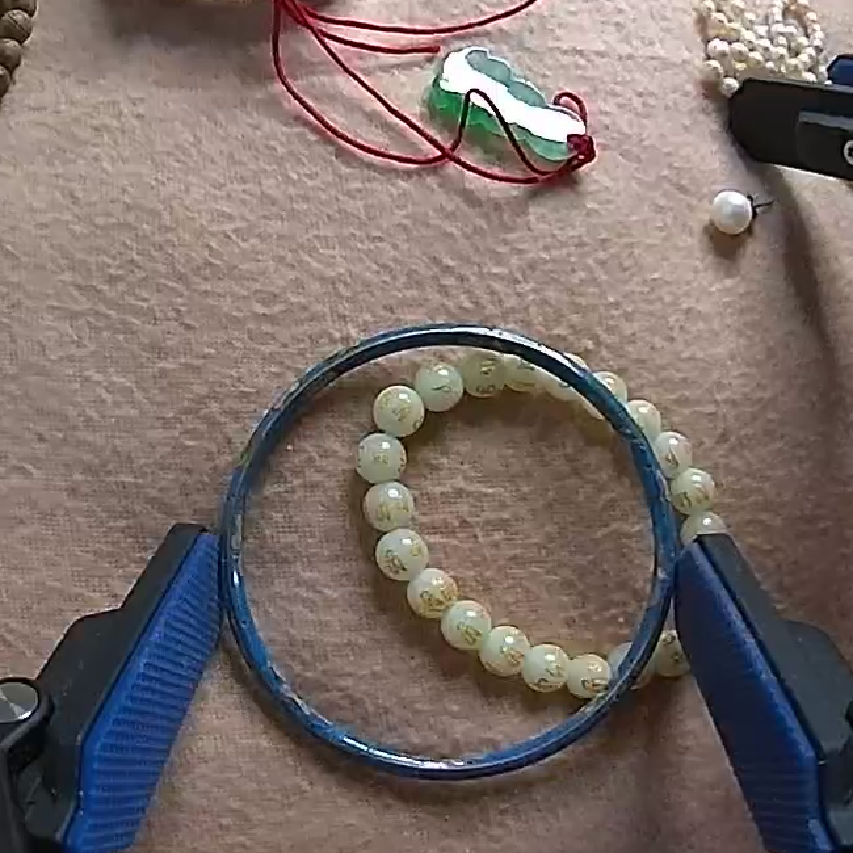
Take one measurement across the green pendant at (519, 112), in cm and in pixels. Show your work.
Physical span ≈ 2.8 cm
Opposite edges: (434, 72), (569, 136)
Apparent span = √((569 - 434)² + (136 - 72)²) = 149 px
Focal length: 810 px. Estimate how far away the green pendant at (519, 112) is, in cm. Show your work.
Depth = focal length × physical span / apparent span = 810 × 2.8 / 149 = 15.2 cm
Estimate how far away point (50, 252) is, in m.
0.12
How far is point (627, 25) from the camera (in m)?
0.17
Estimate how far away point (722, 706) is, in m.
0.09
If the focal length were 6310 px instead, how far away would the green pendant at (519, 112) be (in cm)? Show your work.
Depth = focal length × physical span / apparent span = 6310 × 2.8 / 149 = 118.6 cm
